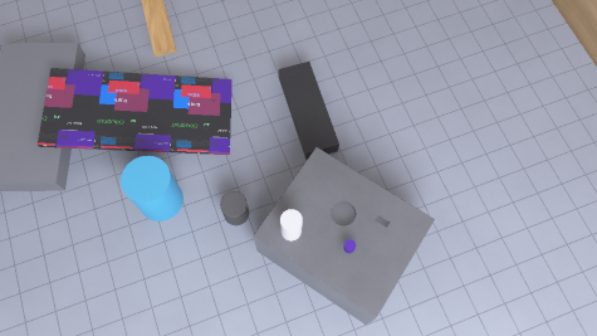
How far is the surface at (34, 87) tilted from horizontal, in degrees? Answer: 0 deg
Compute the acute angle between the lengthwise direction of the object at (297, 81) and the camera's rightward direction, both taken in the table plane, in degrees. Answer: 73 deg
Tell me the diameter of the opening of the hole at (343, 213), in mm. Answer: 18 millimeters
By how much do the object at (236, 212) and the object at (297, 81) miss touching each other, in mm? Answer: 62 millimeters
